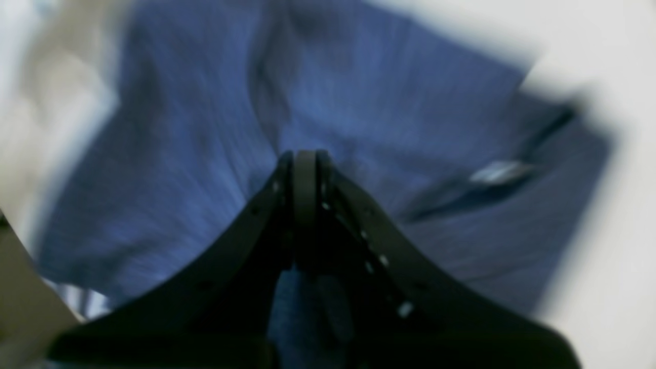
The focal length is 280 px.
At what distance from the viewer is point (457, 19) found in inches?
5.44

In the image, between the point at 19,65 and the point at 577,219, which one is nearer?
the point at 577,219

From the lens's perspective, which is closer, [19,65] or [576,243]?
[576,243]

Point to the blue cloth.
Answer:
(205, 102)

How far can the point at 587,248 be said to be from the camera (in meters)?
0.122

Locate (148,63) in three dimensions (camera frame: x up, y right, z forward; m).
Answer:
(0.073, -0.108, 0.167)

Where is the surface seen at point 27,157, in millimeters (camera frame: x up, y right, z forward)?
(17, -187, 171)

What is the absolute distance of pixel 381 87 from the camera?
5.83 inches

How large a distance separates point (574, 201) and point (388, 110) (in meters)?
0.095

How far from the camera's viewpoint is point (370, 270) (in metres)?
0.067

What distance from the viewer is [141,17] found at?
0.168 m

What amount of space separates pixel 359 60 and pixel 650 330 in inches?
7.05

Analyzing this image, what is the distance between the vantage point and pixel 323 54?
0.502 ft

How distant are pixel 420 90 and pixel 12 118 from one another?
0.248 meters

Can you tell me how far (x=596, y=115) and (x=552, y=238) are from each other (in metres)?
0.058

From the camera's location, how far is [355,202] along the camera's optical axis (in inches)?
3.29

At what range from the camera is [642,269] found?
117mm
